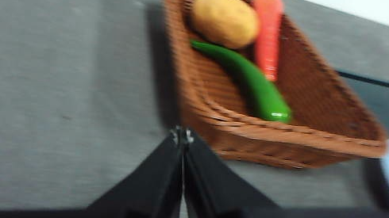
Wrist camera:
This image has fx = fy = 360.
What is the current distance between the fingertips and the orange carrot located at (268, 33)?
The fingertips are 35.2 cm from the orange carrot located at (268, 33).
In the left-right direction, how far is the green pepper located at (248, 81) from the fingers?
Should be 6.9 cm right.
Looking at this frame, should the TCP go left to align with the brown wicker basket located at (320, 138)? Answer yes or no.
No
